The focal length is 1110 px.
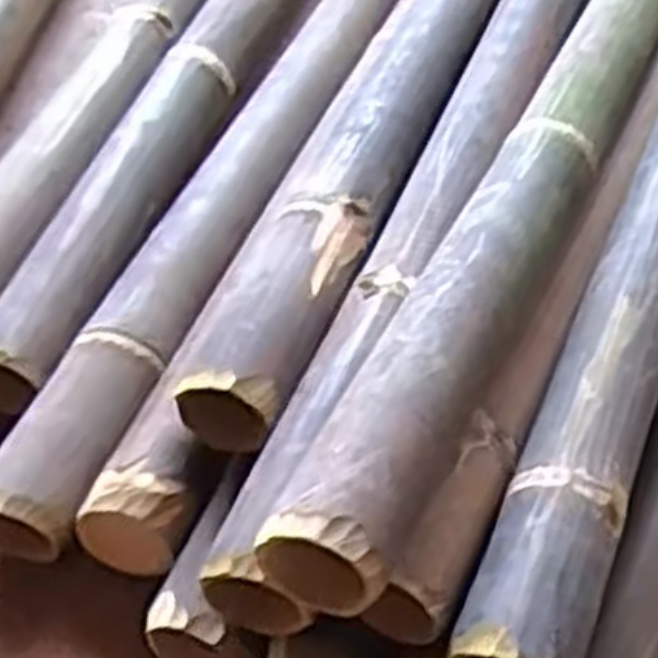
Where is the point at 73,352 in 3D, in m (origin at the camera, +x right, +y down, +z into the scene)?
(-0.149, 0.012, 0.690)

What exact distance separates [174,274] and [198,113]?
0.173 metres

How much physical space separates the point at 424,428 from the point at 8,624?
0.856 feet

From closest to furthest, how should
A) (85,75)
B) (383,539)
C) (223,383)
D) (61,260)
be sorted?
(383,539) → (223,383) → (61,260) → (85,75)

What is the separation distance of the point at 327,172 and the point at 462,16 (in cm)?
22.1

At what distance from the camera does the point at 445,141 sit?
2.404ft

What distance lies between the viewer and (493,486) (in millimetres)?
571

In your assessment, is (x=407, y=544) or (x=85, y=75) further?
(x=85, y=75)

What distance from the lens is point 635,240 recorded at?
2.126ft

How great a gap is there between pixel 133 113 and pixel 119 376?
25.1cm

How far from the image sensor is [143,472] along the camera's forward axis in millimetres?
628

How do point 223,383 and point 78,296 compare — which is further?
point 78,296

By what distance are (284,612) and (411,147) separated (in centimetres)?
33.5

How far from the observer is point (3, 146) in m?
0.831

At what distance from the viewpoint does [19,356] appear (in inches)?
27.23

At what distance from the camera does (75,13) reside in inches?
39.14

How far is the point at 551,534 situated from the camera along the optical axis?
1.707 feet

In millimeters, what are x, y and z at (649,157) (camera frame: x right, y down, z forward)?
(215, -115, 716)

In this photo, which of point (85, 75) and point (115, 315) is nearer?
point (115, 315)

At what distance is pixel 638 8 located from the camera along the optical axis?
0.830m

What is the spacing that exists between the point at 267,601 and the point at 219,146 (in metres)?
0.383

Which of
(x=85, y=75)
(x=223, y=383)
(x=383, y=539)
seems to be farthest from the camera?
(x=85, y=75)

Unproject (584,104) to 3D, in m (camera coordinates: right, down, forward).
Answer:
(0.170, -0.150, 0.717)
